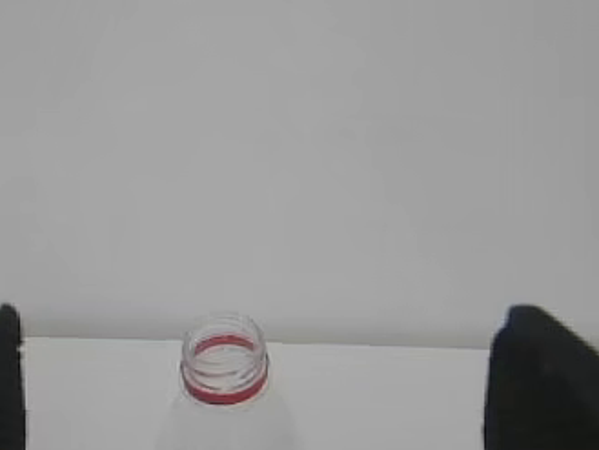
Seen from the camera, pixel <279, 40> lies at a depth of 51 centimeters.
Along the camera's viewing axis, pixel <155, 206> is 58 centimeters out.
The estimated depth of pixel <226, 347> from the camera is 32 centimeters.
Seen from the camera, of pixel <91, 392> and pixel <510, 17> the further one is pixel <91, 392>.
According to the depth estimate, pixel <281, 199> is 58 centimeters from the camera.
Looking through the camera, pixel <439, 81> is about 52 centimeters away.
